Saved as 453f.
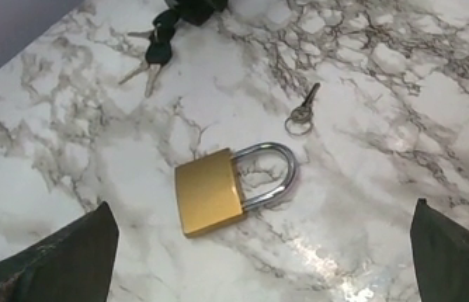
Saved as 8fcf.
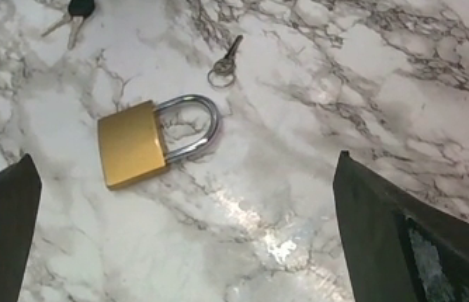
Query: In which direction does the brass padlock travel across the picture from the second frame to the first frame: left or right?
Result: right
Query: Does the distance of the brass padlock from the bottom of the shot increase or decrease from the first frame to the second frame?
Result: increase
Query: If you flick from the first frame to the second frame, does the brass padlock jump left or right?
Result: left
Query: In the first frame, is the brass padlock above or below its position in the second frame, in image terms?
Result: below
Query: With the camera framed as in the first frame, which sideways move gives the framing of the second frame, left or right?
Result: right
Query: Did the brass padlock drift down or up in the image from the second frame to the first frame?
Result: down
